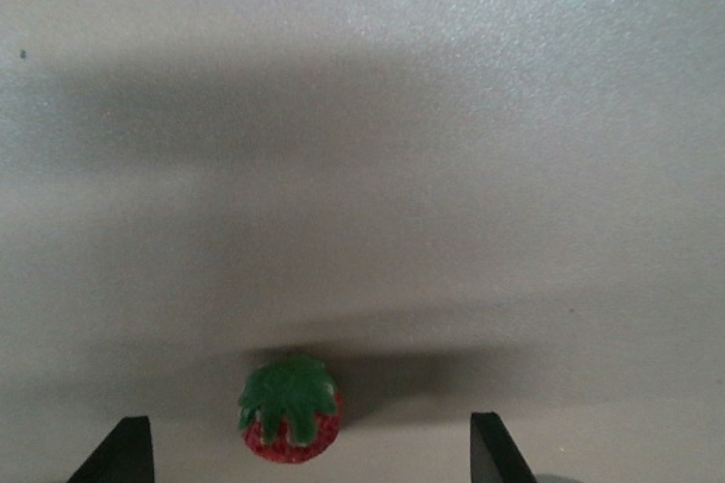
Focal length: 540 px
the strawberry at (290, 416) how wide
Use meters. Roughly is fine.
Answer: 0.03 m
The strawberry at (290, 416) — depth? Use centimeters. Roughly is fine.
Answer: 16 cm
